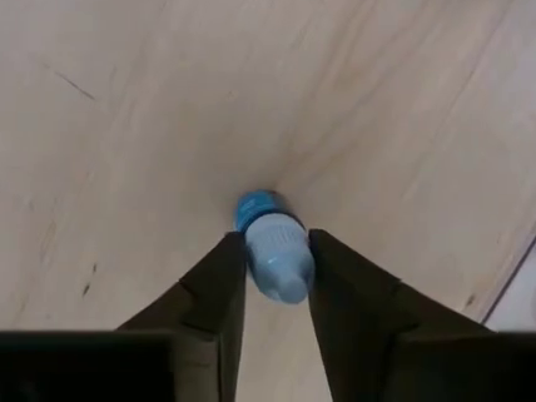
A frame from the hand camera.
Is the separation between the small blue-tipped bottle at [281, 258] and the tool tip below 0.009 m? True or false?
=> False
